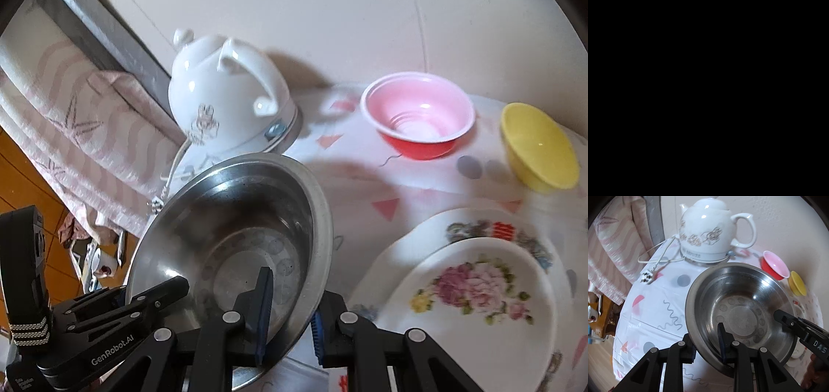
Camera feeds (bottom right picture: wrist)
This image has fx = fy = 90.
Input: Could you work out the distance between the patterned tablecloth at [655, 301] and the steel bowl at [740, 315]? (Unit: m)
Output: Roughly 0.172 metres.
Input: Which of these is closer to the viewer: the patterned tablecloth at [655, 301] or the surface at [746, 354]?
Output: The surface at [746, 354].
Input: How far does the camera sit from the surface at [693, 326]? (Unit: m)
Output: Approximately 0.089 metres.
Input: In terms of distance to the camera, which is greater: the surface at [704, 234] or the surface at [687, 345]?
Output: Probably the surface at [704, 234].
Input: Tell me the distance between the camera and the white electric kettle at [708, 232]. (Unit: m)
Output: 0.147 metres, roughly.
Input: The surface at [726, 295] and the white electric kettle at [708, 232]: distance? (Unit: m)
Output: approx 0.130 metres
Input: From where this photo was taken, how far away is the steel bowl at [740, 315]? (Unit: m)
Output: Close to 0.147 metres.
